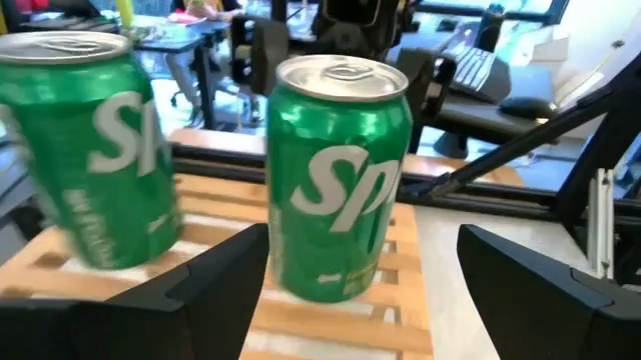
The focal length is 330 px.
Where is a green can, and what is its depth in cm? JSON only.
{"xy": [78, 116], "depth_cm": 13.4}
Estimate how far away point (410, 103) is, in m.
0.24
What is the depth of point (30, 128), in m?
0.13
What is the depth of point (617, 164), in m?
0.46
